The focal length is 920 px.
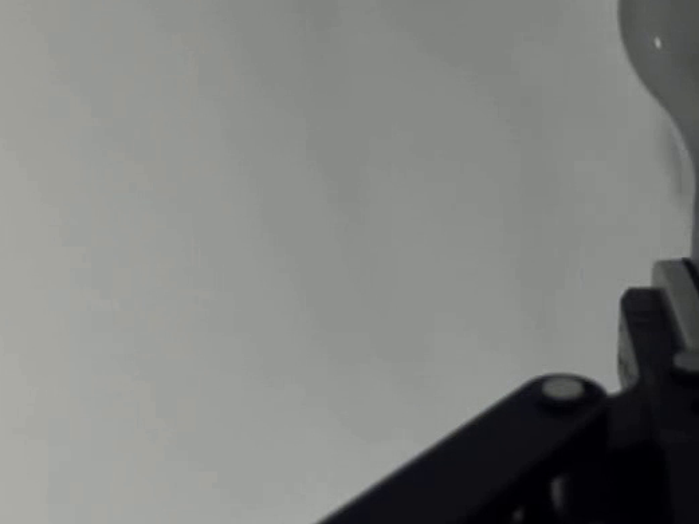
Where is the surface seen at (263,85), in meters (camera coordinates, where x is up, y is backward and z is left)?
(0.036, -0.193, 0.017)

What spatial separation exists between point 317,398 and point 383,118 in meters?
0.067

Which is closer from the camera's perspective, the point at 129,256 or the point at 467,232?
the point at 467,232

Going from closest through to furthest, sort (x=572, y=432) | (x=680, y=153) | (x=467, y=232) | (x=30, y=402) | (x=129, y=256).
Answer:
(x=572, y=432) → (x=680, y=153) → (x=467, y=232) → (x=129, y=256) → (x=30, y=402)

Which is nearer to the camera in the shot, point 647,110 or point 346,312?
point 647,110

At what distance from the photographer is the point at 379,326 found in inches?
8.02

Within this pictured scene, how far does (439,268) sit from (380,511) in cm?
10.0

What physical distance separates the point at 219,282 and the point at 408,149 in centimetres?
5.4

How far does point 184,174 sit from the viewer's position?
20.5 centimetres

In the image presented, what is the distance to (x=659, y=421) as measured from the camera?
0.105 m

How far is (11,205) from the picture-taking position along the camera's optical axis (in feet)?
0.723

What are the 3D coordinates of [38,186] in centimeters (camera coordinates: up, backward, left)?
(1.7, -21.7, 6.6)

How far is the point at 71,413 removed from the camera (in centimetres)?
23.5

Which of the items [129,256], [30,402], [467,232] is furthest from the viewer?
[30,402]

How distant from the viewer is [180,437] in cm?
22.9

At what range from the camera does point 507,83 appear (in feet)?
0.582

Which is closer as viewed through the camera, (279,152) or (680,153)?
(680,153)

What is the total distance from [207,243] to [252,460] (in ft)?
0.175

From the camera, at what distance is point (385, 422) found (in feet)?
0.693

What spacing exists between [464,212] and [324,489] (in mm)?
77

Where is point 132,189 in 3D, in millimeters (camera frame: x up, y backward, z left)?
(16, -210, 45)

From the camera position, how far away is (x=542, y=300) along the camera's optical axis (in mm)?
190

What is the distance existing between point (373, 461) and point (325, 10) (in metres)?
0.101
